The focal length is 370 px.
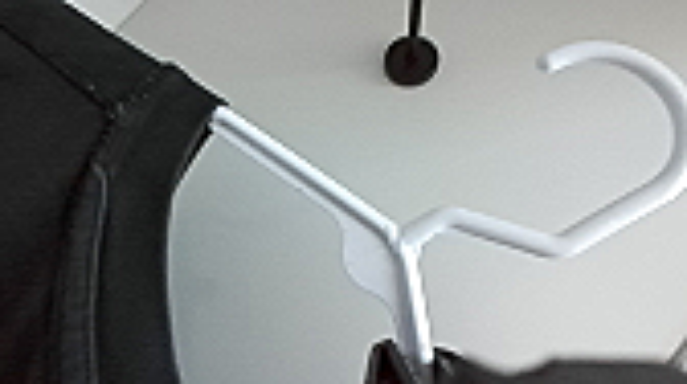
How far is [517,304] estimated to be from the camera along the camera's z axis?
0.806ft

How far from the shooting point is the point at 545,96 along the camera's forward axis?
26.6 centimetres

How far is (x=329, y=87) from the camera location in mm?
289

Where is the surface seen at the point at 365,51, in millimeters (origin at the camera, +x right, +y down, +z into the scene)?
(22, -120, 291)

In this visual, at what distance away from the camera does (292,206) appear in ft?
0.965

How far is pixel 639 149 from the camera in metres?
0.253

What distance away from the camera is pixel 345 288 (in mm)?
281

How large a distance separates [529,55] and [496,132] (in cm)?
6.7

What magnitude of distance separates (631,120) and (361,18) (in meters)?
0.213

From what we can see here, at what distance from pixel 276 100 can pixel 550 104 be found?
0.674ft

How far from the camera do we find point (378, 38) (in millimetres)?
291

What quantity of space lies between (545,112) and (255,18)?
0.241 meters

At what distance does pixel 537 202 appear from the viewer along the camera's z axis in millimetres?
254

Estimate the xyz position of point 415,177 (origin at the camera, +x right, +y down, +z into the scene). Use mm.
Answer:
(55, -18, 265)

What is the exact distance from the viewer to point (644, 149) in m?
0.253

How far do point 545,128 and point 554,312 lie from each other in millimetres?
128

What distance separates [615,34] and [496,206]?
0.160 meters

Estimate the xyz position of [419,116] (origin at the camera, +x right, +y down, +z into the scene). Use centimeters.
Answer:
(6.0, -6.4, 27.4)
